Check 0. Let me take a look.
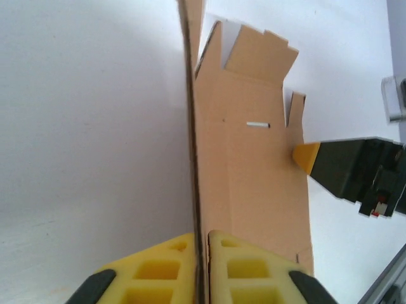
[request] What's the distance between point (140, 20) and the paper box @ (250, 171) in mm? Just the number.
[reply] 158
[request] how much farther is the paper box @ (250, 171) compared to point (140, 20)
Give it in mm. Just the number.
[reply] 70
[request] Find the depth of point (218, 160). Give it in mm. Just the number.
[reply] 217
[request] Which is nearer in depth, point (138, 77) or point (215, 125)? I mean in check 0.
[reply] point (138, 77)
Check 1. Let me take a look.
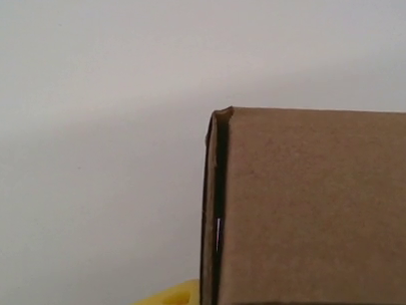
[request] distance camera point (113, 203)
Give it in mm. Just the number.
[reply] 170
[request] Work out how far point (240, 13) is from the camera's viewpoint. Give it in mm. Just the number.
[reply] 249
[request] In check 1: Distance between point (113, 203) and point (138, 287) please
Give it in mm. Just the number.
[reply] 39
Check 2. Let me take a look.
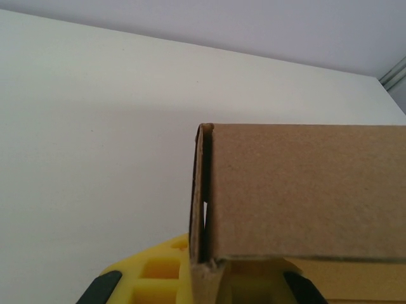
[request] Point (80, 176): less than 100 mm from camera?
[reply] no
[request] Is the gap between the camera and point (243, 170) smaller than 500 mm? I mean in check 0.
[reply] yes
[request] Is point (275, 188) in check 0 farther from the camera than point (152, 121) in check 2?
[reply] no
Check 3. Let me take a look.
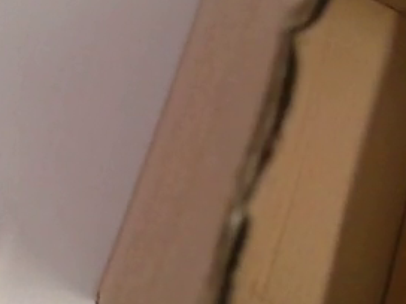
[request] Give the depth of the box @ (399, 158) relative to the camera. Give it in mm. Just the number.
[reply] 240
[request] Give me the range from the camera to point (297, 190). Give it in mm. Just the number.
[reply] 224
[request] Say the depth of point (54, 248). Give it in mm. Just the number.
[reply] 194
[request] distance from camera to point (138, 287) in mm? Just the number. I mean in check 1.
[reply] 147
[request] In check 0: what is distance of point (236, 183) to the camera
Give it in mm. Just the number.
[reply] 226
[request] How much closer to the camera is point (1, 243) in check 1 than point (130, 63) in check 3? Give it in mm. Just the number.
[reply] 49
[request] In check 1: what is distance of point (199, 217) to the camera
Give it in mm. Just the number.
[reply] 163
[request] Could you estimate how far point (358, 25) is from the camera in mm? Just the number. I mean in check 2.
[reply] 486
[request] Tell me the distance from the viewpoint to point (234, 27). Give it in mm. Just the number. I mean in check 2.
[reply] 470
